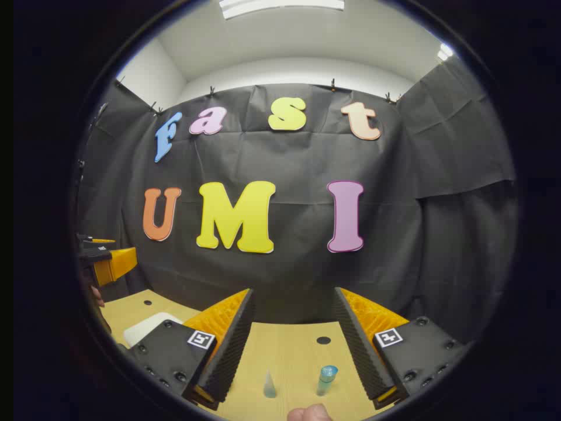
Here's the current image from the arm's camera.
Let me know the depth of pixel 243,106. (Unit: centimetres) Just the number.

90.7

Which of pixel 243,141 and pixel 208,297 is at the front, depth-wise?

pixel 208,297

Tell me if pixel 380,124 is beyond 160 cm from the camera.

no

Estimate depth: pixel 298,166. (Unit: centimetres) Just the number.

82.9

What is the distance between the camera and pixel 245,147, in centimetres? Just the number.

86.5

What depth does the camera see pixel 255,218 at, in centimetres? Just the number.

79.3

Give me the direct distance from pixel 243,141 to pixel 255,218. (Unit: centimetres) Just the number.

43.6

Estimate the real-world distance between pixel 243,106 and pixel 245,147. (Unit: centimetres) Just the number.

31.6

